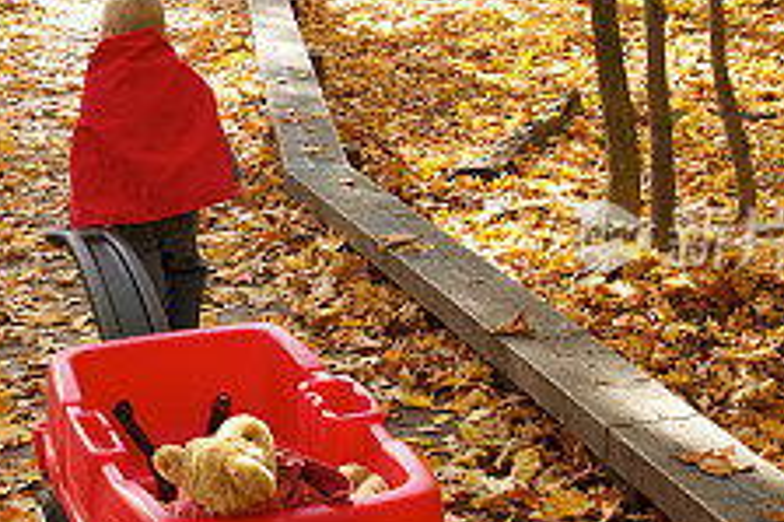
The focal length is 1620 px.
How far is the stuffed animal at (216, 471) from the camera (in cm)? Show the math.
Endpoints: (152, 463), (277, 463)
Physical span ≈ 26.4 cm
Apparent span = 277 - 152 = 125 px
Depth = focal length * physical span / apparent span = 1620 * 26.4 / 125 = 342.1 cm
